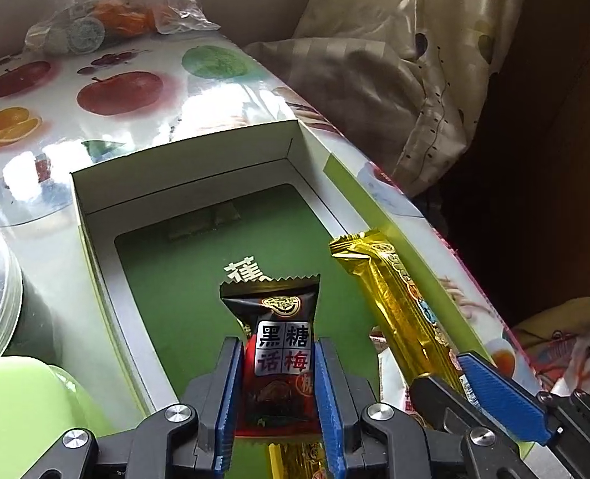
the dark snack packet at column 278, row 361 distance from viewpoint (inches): 4.3
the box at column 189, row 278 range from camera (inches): 6.6
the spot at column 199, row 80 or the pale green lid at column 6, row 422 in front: pale green lid at column 6, row 422
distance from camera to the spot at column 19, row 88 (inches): 9.7
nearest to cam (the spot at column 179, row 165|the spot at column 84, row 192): spot at column 84, row 192
